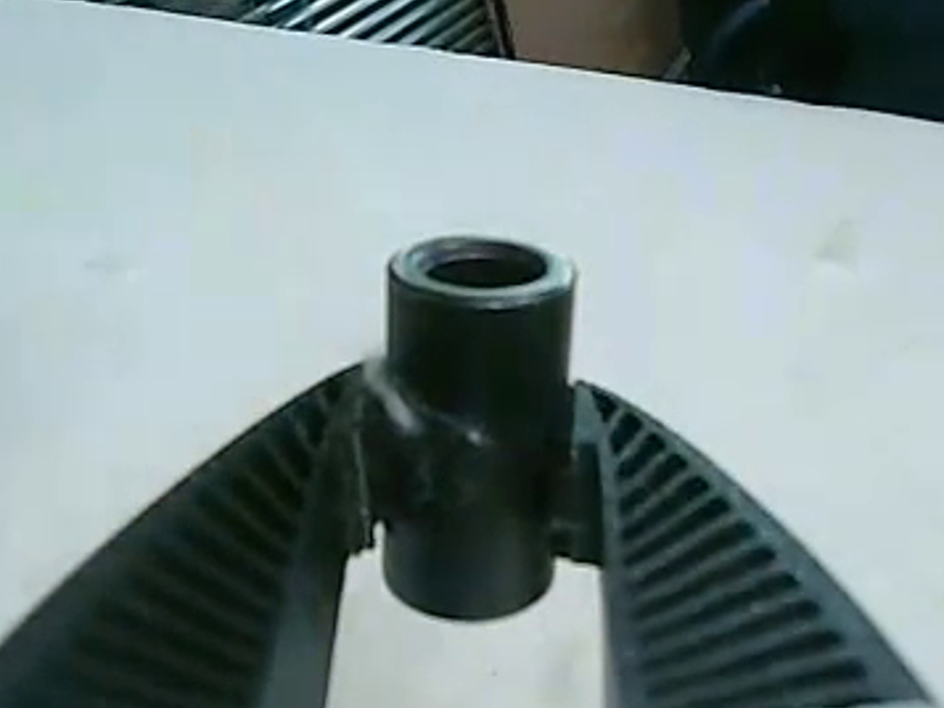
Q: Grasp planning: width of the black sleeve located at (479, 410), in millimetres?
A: 22 millimetres
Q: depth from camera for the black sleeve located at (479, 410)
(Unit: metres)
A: 0.123 metres
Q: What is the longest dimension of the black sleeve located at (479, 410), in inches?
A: 1.6 inches
